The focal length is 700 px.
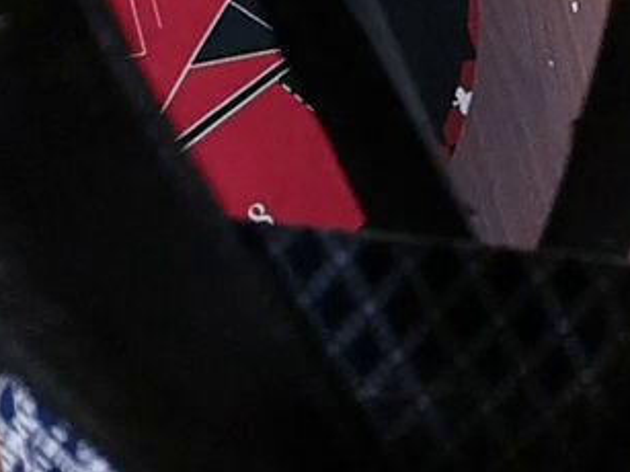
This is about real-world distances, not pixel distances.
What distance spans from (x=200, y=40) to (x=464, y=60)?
15.1 cm

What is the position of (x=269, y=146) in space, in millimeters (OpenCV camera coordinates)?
(-21, -41, 322)

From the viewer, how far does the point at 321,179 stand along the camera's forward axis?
331 mm

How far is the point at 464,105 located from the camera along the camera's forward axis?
372mm

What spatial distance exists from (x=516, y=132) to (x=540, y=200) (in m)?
0.042

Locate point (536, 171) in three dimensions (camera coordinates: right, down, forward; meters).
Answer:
(0.129, -0.037, 0.390)

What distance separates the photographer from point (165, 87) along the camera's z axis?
1.002 ft

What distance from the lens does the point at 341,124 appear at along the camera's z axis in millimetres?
84

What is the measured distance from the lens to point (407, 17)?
1.190 ft

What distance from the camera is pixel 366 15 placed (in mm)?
83

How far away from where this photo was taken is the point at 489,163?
0.376 metres

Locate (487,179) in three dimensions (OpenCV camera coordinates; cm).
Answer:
(9.5, -3.1, 37.4)

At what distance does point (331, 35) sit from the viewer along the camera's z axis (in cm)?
8.1

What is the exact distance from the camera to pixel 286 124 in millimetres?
327
